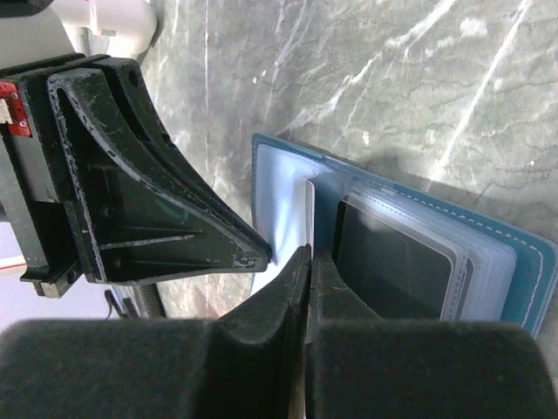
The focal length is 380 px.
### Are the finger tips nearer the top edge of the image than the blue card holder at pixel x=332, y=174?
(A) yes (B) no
B

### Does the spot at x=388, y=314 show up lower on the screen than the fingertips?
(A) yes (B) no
A

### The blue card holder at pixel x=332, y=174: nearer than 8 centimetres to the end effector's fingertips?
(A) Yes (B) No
A

